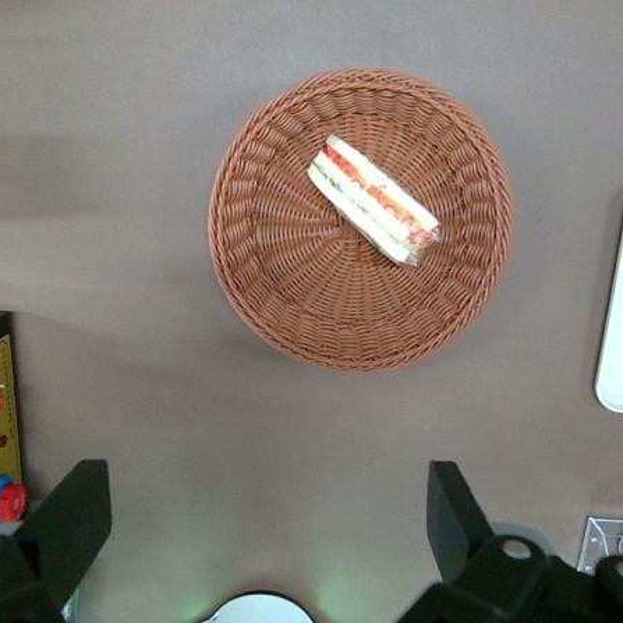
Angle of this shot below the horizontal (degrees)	74
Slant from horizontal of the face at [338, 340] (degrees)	50
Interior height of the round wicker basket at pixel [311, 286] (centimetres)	5.0
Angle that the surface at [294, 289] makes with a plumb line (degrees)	87
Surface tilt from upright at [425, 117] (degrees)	26
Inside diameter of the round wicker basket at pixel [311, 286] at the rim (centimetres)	27.3
